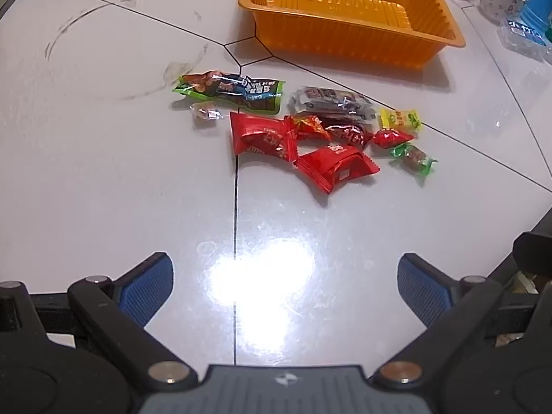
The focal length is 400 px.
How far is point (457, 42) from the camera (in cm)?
43.5
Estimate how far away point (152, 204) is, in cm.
33.5
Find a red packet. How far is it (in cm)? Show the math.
Pixel: (332, 164)
Endpoints: (328, 146), (343, 181)
Size in the image = √((343 − 328)² + (181 − 146)²) = 38 px
True size ≈ 3.5 cm
Distance = focal length × true size ÷ size in the image = 400 × 3.5 ÷ 38 = 36.8 cm
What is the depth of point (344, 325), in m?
0.295
